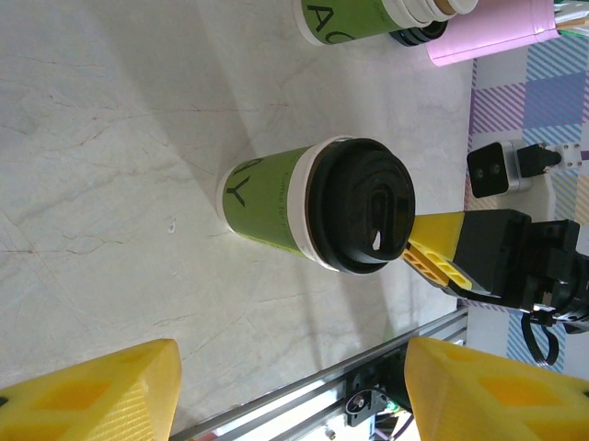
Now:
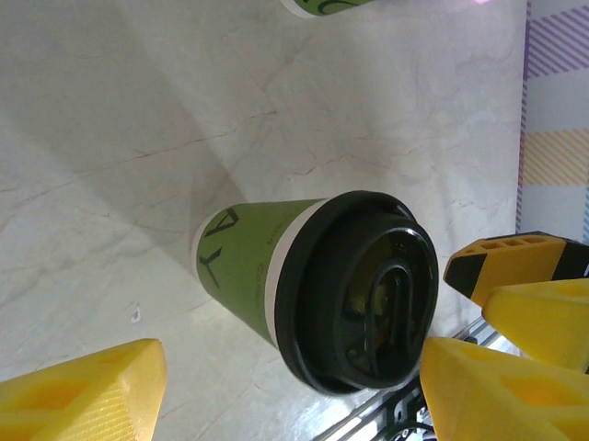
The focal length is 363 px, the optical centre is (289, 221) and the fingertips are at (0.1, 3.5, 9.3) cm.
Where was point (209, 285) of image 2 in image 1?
[232, 209]
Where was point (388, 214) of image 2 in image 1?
[379, 151]
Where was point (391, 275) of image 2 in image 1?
[381, 189]
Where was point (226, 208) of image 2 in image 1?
[248, 161]
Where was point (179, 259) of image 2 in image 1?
[208, 194]
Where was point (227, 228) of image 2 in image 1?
[253, 165]
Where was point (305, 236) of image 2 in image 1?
[327, 152]
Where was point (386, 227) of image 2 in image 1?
[378, 157]
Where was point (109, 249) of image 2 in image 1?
[163, 170]
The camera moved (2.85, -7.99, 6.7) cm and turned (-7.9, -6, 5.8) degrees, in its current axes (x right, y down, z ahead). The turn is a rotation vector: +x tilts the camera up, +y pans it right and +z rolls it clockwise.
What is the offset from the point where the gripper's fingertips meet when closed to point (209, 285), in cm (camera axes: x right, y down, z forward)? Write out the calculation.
Match in image 1: (232, 209)
Lens distortion: small
Corrected for the turn = (232, 209) rotated by (7.9, 6, -5.8) degrees = (267, 163)
Parallax in y = 163 - 285 = -122 px
Pixels from centre = 163 - 221 = -58 px
Depth = (focal length × move down - pixels from centre × move ahead) / parallax = (363 × (-7.99) - (-58) × 6.7) / (-122) = (-2900.37 - (-388.6)) / (-122) = -2511.77 / (-122) = 20.6 cm
Right of the camera = (x - centre x) × depth / focal length = (209 - 289) × 20.6 / 363 = -4.5 cm
Down from the camera = (y - centre y) × depth / focal length = (285 - 221) × 20.6 / 363 = 3.6 cm
From the fingertips = (right, down, depth) - fingertips = (-4.5, 3.6, 20.6) - (0.1, 3.5, 9.3) = (-4.6, 0.1, 11.3) cm
Would closing now pinch that exact spot? no
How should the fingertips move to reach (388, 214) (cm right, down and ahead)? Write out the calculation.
Match in image 1: (379, 151)
Lens distortion: small
Corrected for the turn = (379, 151) rotated by (7.9, 6, -5.8) degrees = (414, 83)
Parallax in y = 83 - 214 = -131 px
Pixels from centre = 83 - 221 = -138 px
Depth = (focal length × move down - pixels from centre × move ahead) / parallax = (363 × (-7.99) - (-138) × 6.7) / (-131) = (-2900.37 - (-924.6)) / (-131) = -1975.77 / (-131) = 15.1 cm
Right of the camera = (x - centre x) × depth / focal length = (388 - 289) × 15.1 / 363 = 4.1 cm
Down from the camera = (y - centre y) × depth / focal length = (214 - 221) × 15.1 / 363 = -0.3 cm
From the fingertips = (right, down, depth) - fingertips = (4.1, -0.3, 15.1) - (0.1, 3.5, 9.3) = (4.0, -3.8, 5.8) cm
Would closing now pinch that exact spot? no
